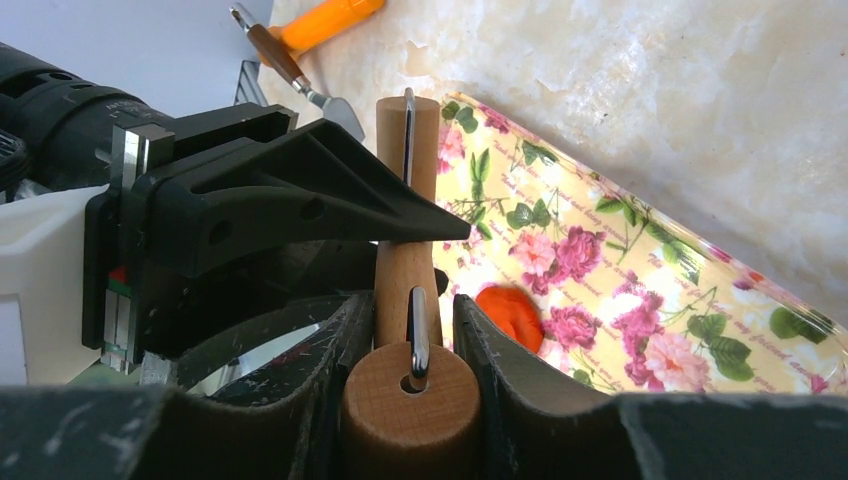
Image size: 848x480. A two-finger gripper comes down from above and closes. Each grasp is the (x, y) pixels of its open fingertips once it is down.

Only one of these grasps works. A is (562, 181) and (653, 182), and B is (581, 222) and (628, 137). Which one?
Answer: B

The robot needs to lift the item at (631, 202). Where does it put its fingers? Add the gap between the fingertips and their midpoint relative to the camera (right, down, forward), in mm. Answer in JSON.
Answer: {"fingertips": [[548, 168], [568, 133]], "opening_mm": 26, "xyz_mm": [86, -59, 277]}

